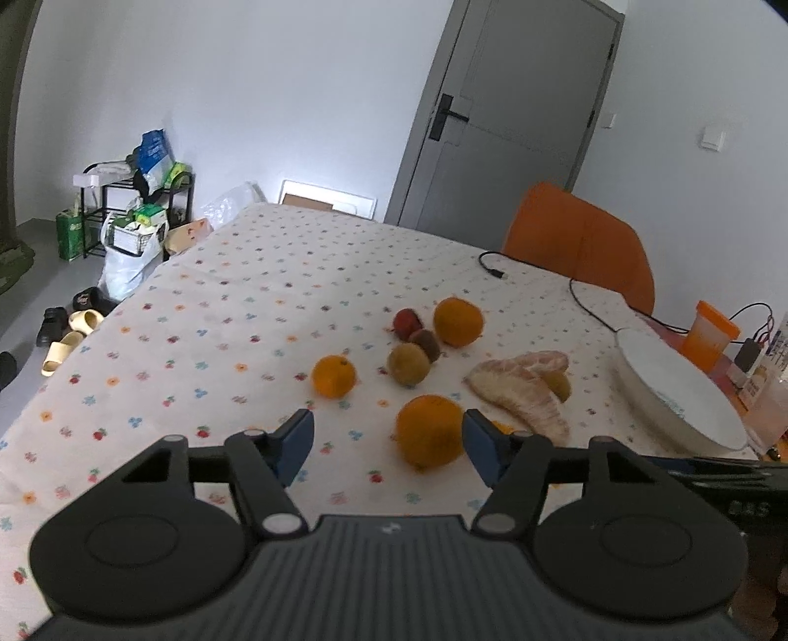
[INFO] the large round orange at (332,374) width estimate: 2.5 cm
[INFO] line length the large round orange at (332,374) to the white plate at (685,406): 40.4 cm
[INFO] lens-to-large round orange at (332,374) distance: 20.2 cm
